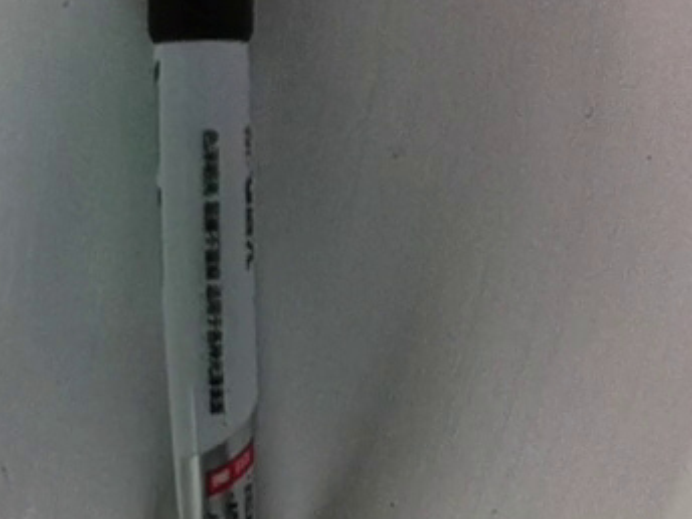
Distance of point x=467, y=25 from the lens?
3.1 inches

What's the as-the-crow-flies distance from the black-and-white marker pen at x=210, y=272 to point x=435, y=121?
1.2 inches

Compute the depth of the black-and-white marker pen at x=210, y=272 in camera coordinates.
2.9 inches

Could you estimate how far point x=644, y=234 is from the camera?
3.5 inches

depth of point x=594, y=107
3.3 inches

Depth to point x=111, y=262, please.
3.1 inches

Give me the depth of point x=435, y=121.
3.2 inches

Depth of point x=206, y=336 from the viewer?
2.9 inches

